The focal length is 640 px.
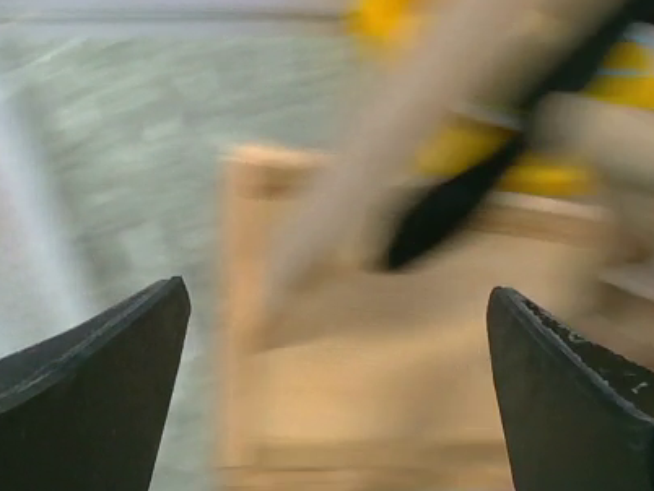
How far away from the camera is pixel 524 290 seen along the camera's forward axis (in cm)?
55.4

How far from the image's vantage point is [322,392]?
449 millimetres

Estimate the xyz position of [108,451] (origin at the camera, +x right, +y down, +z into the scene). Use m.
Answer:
(-0.036, 0.034, 0.109)

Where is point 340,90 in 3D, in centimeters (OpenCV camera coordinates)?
(1.3, -14.1, 57.4)

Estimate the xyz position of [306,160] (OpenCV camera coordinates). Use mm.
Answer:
(-15, -63, 472)

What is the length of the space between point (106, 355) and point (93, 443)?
1.4 centimetres

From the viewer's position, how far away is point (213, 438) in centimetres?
41.2

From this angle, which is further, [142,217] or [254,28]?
[254,28]

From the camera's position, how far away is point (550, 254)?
0.584 metres

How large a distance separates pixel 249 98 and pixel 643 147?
1.281 ft

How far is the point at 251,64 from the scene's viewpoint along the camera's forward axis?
54.8 cm

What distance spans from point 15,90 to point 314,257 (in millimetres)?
279

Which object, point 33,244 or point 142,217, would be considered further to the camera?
point 142,217

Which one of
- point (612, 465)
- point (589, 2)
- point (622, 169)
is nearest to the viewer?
point (612, 465)

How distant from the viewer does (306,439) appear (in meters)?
0.431

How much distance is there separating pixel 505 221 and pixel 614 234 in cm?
34.6

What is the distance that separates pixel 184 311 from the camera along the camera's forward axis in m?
0.152

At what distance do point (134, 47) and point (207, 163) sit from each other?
4.52 inches

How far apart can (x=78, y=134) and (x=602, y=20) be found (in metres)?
0.384

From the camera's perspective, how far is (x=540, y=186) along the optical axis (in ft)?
1.782

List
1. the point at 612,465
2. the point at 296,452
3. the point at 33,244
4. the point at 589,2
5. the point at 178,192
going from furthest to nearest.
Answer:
the point at 178,192 > the point at 296,452 > the point at 33,244 > the point at 589,2 > the point at 612,465

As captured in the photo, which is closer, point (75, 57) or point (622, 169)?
point (622, 169)

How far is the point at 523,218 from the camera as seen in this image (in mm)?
549
